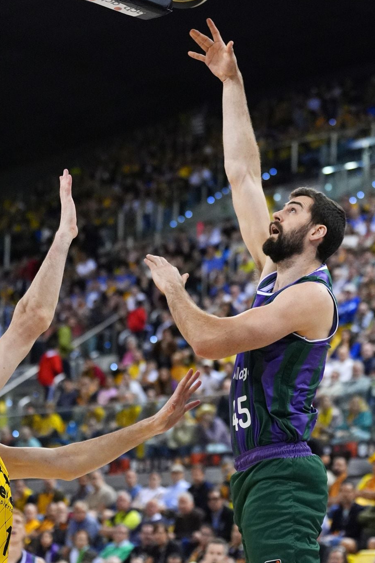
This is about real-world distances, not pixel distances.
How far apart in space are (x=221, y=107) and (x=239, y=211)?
2449 centimetres

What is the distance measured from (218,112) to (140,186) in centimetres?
349

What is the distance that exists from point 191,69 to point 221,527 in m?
17.2

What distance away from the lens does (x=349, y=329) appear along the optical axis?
1698cm

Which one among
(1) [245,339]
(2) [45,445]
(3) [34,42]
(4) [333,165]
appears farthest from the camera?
(3) [34,42]

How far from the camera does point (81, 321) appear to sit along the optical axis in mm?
23178

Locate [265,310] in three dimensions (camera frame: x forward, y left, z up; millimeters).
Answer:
(4910, -359, -132)

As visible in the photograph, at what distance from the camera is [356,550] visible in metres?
12.3

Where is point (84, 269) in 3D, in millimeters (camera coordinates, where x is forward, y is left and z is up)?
(25600, 2460, 284)

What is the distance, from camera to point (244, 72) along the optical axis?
92.6ft

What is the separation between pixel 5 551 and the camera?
14.2 feet

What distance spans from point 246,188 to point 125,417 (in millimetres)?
11327

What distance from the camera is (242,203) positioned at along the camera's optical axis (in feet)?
19.3

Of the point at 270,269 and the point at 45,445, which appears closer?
the point at 270,269

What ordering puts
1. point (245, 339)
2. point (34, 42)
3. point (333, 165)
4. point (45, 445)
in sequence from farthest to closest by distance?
point (34, 42), point (333, 165), point (45, 445), point (245, 339)

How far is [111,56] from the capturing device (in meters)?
27.4

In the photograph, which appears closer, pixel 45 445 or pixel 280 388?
pixel 280 388

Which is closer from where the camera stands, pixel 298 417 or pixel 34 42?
pixel 298 417

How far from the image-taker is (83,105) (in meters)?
30.3

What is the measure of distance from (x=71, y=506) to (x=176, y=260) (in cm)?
772

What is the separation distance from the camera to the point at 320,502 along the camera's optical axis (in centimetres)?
504

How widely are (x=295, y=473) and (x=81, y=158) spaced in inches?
1127

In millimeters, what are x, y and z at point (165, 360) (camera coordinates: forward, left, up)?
(19221, 398, -1410)
